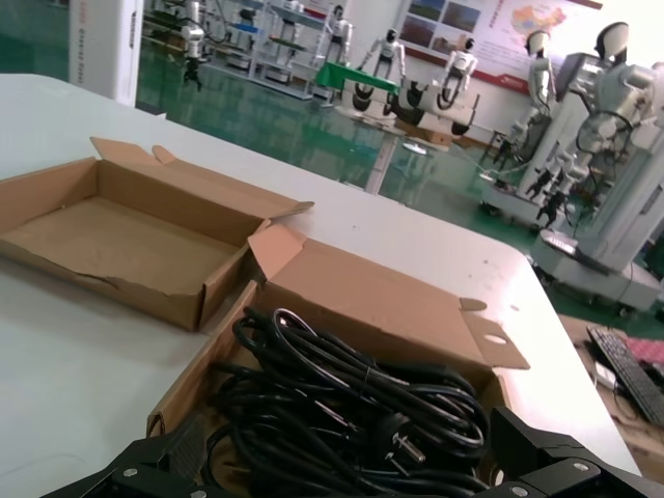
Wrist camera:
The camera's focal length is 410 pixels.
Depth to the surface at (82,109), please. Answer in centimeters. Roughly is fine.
80 centimeters
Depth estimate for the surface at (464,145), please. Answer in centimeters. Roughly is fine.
430 centimeters
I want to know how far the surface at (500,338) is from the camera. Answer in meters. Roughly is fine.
0.45 meters
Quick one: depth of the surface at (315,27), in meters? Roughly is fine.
4.16 meters
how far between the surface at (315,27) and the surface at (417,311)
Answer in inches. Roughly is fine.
174 inches
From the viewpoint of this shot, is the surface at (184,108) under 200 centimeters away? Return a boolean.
false
